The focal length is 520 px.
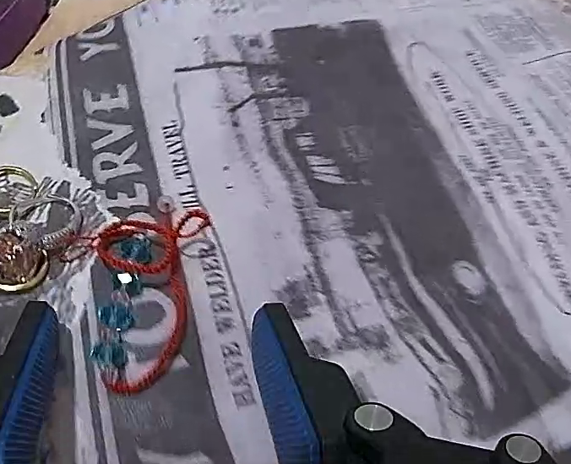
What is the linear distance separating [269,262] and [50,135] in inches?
3.27

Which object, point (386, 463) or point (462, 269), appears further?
point (462, 269)

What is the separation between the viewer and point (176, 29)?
188 mm

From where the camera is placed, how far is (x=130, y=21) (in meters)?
0.19

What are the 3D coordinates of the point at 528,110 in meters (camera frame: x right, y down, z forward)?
(0.113, -0.051, 0.214)

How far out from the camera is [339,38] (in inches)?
8.27

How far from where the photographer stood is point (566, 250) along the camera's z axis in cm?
17.6

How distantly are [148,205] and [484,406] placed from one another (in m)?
0.11

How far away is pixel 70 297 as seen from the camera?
125mm

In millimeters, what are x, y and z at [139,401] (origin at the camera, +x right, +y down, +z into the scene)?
(-31, 39, 111)

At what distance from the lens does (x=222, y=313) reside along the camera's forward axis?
0.13m

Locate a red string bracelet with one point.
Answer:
(148, 288)

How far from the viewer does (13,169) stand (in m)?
0.15

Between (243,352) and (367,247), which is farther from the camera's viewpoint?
(367,247)

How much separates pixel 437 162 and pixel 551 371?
0.09m

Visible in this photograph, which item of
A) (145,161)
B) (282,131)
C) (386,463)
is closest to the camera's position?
(386,463)

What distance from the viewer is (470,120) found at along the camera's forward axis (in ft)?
0.68

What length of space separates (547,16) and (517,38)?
0.05m
